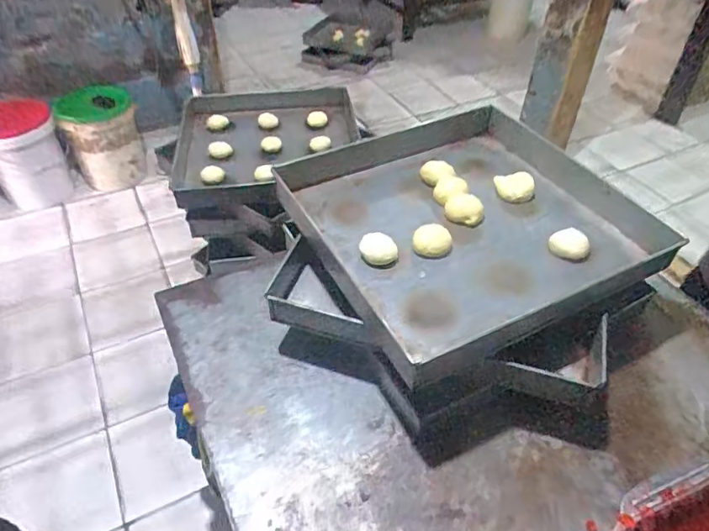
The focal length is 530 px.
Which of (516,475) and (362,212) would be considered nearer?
(516,475)

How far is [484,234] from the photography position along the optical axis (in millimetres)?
822

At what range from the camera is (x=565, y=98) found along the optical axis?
84.98 inches

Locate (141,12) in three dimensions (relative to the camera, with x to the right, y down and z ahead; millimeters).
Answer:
(-817, -974, 2020)

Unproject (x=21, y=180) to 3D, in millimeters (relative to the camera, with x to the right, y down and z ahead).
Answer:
(-1346, -345, 2126)

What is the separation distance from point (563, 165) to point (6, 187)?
2.159 m

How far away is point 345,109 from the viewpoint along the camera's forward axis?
146.2 centimetres

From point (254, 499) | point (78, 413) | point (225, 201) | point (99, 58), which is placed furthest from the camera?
point (99, 58)

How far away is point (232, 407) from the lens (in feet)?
2.454

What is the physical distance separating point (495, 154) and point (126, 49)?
1.817 m

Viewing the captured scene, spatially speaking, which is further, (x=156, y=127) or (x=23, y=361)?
(x=156, y=127)

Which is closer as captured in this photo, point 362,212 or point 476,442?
point 476,442

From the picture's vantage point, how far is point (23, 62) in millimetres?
2304

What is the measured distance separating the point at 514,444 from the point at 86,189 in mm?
2128

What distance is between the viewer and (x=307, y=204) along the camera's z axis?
2.940ft

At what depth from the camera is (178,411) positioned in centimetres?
97.8

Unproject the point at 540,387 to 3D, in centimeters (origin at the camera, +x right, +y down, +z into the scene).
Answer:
(23.8, 15.7, 67.3)

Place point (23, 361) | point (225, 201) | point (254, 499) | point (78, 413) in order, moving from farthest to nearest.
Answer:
1. point (23, 361)
2. point (78, 413)
3. point (225, 201)
4. point (254, 499)

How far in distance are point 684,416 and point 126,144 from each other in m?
2.041

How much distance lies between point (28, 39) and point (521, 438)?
2.484 m

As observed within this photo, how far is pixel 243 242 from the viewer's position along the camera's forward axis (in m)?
1.267

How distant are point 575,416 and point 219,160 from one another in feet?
3.405

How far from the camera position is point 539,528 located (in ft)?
2.068
